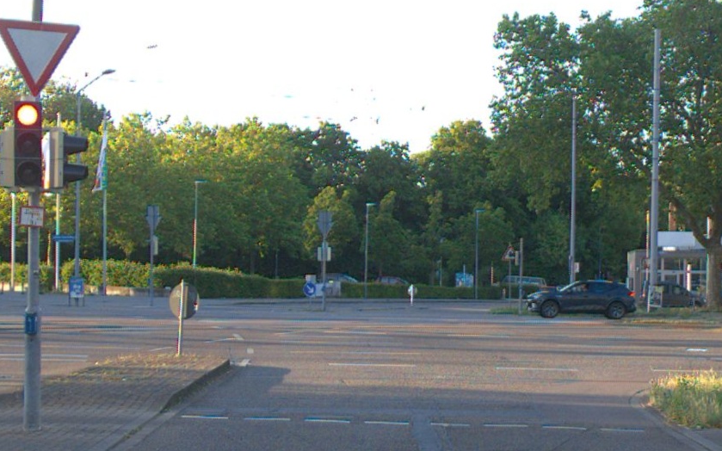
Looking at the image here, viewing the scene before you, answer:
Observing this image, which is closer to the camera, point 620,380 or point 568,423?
point 568,423

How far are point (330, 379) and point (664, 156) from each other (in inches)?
2143

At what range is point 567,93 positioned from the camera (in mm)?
71230

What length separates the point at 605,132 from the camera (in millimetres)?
63582

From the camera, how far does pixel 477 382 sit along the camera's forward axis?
71.8 feet

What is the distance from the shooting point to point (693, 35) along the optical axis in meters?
63.4

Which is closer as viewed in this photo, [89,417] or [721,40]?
[89,417]

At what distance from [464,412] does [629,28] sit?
195 feet

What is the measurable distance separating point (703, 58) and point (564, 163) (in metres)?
7.94

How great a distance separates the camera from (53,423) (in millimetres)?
14655

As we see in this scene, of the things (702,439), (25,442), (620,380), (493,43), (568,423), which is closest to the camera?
(25,442)

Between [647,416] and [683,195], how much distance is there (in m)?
47.4

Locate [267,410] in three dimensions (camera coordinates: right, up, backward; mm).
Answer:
(-1117, -2106, -16589)

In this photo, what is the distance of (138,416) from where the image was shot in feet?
50.7

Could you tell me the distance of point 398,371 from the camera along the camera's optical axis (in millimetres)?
23703

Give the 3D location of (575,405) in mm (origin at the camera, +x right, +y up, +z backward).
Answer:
(2863, -2299, -18378)

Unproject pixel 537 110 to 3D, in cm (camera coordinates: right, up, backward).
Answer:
(840, 521, -6587)

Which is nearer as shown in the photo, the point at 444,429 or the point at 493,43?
the point at 444,429

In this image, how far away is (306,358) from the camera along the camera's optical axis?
2617 cm

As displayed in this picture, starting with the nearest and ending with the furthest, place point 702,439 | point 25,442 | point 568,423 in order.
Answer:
point 25,442
point 702,439
point 568,423

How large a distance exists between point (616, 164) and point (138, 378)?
190 feet

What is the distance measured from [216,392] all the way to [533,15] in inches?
2049

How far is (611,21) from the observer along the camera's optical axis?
7573 cm
